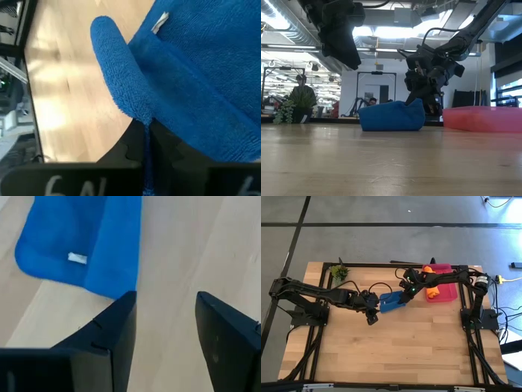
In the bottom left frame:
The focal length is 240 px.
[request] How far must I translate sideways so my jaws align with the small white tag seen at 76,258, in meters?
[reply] 0.080 meters left
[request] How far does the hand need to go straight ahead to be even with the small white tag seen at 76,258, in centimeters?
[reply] 13.5 centimeters
